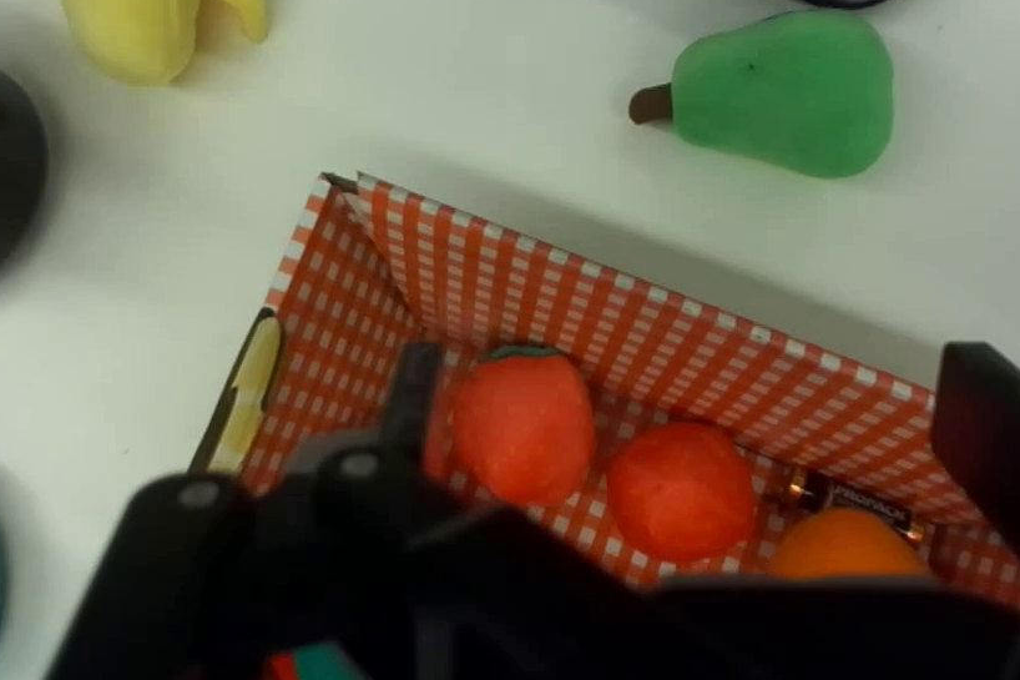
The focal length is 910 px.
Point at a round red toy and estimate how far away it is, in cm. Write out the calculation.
Position in the image: (681, 492)
Edges: (612, 508), (750, 476)
Size in the image = sqrt((750 - 612)^2 + (508 - 476)^2) = 142 px
Real size ≈ 4.8 cm
Distance = focal length * real size / size in the image = 910 * 4.8 / 142 = 30.8 cm
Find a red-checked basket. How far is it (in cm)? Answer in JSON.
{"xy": [403, 270], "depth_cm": 31.5}
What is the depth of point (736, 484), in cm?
30.8
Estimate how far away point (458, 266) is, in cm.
29.8
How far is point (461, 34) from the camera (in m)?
0.41
